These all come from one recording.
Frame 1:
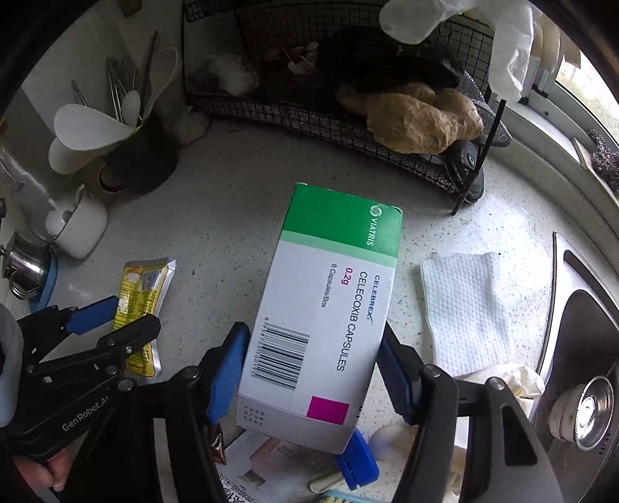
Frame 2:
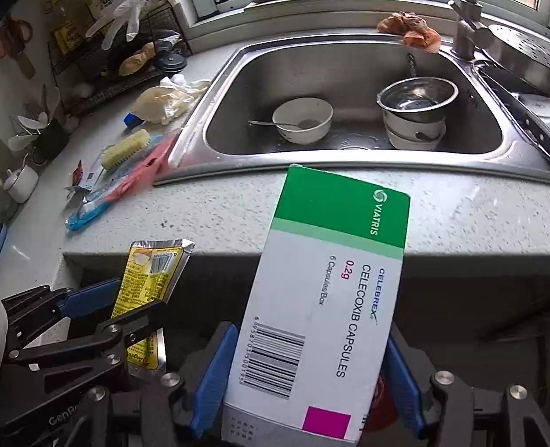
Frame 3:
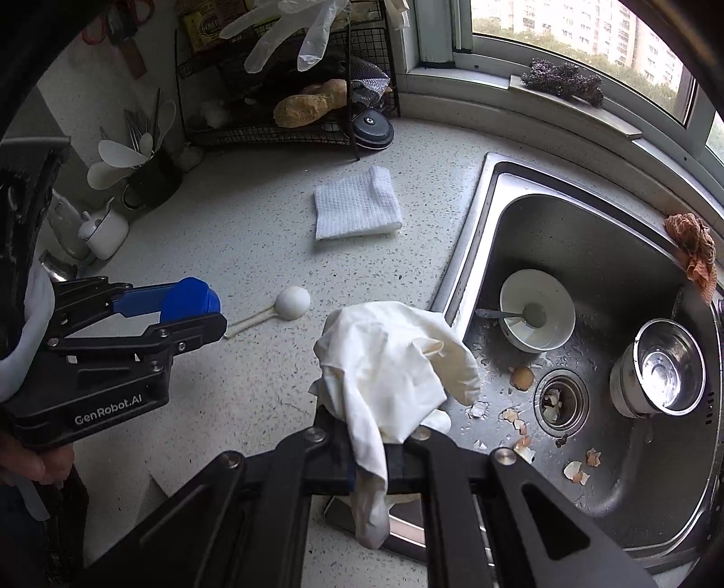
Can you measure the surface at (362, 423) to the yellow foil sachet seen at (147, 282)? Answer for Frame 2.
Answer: 5.2 inches
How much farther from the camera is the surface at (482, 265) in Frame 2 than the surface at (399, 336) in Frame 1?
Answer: 1.1 inches
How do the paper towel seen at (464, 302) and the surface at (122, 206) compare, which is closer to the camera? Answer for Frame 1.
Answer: the paper towel seen at (464, 302)
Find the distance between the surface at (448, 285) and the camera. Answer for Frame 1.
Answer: 6.3 inches
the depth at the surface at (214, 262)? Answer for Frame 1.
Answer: 7.2 inches
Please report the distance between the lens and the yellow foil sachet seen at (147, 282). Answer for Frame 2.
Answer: 5.6 inches
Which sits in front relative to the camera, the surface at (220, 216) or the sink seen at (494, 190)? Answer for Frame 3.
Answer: the sink seen at (494, 190)
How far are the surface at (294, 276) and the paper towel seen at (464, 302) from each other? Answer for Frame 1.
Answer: 5.5 inches
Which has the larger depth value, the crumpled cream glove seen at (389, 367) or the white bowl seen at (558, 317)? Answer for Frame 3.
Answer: the white bowl
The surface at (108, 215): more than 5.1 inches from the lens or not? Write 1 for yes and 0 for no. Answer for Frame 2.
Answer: 1
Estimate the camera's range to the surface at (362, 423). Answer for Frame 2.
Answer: 2.8 inches
